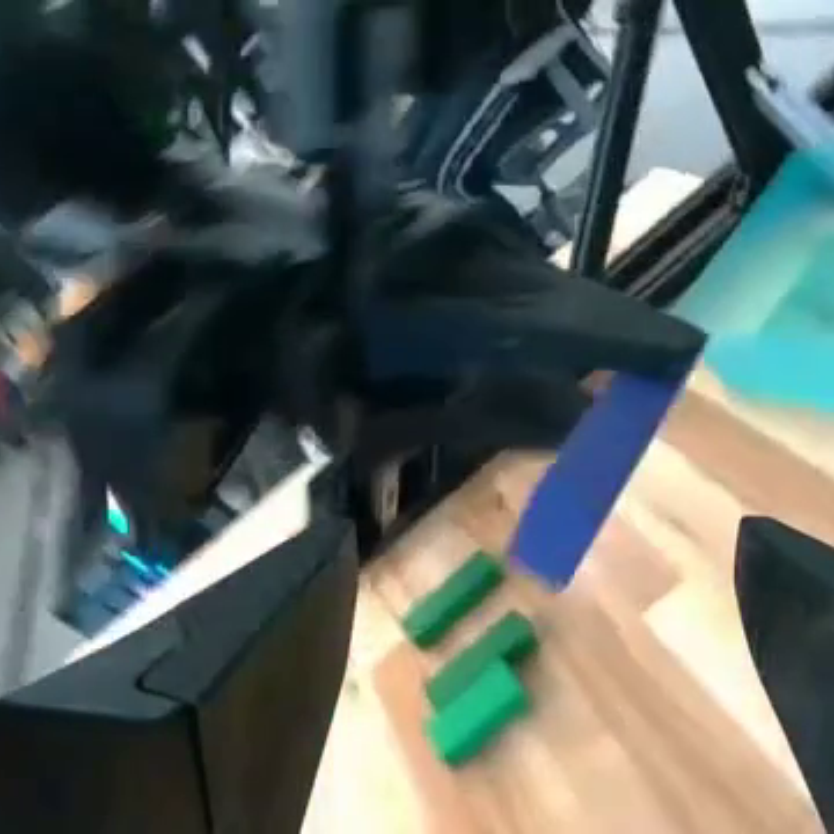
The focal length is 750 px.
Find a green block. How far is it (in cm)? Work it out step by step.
Position in the image: (510, 640)
Edges: (433, 705), (529, 624)
Size in pixels = √((529 - 433)² + (705 - 624)²) = 126 px
Real size ≈ 7.4 cm
Depth = focal length · real size / size in pixels = 750 · 7.4 / 126 = 44.0 cm
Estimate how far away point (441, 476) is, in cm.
58.4
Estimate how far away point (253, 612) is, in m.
0.073
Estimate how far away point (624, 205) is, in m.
0.727
